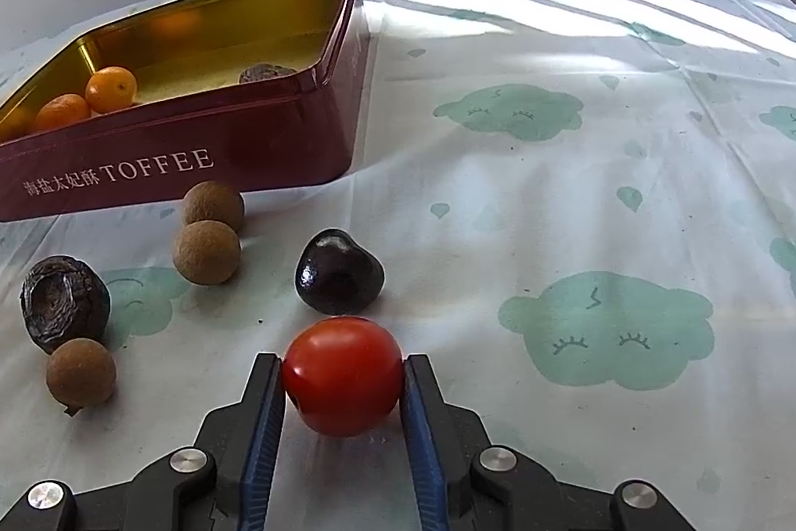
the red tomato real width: 2.9 cm
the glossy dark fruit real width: 2.7 cm
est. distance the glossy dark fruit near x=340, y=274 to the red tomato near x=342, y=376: 4.2 cm
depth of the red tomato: 10.8 cm
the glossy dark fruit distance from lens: 14.4 cm
